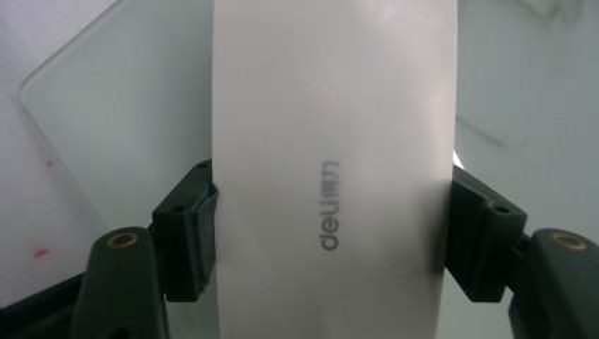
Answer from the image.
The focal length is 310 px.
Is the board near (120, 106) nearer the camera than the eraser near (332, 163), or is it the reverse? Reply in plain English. Comparing the board near (120, 106) with the eraser near (332, 163), the nearer to the camera is the eraser.
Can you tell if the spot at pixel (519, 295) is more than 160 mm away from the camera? No.
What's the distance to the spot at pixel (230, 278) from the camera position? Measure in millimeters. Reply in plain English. From where the picture was taken, the spot at pixel (230, 278) is about 85 mm away.
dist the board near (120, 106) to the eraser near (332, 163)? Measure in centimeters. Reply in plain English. The segment joining the board near (120, 106) and the eraser near (332, 163) has a length of 8.3 cm.
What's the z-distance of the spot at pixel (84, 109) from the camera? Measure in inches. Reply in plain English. The spot at pixel (84, 109) lies at roughly 4.5 in from the camera.
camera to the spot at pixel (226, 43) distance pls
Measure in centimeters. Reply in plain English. In camera coordinates, the spot at pixel (226, 43) has a depth of 7.9 cm.
